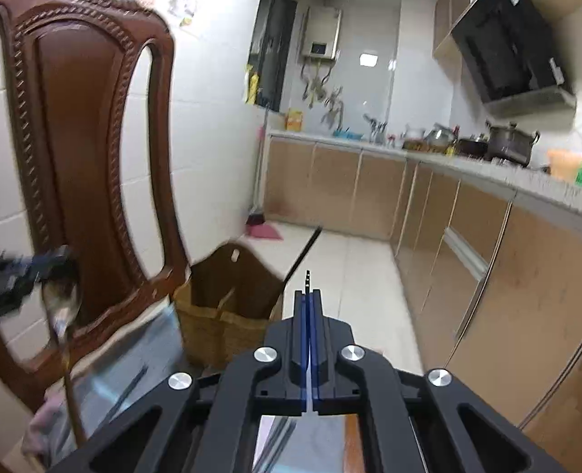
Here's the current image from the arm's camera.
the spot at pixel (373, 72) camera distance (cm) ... 225.1
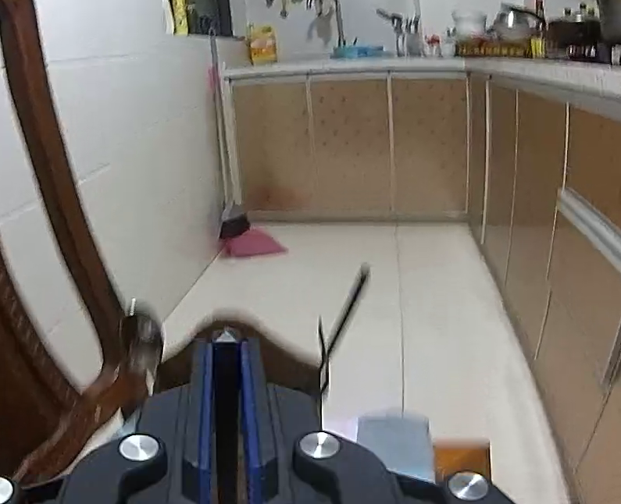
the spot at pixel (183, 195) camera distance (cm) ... 170.8
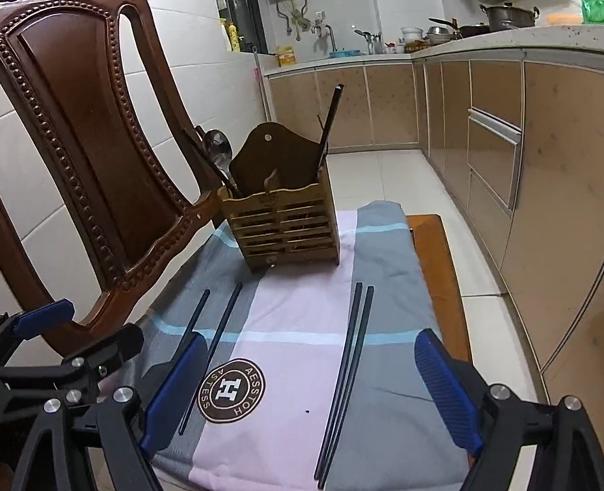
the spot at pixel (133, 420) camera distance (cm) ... 6.2
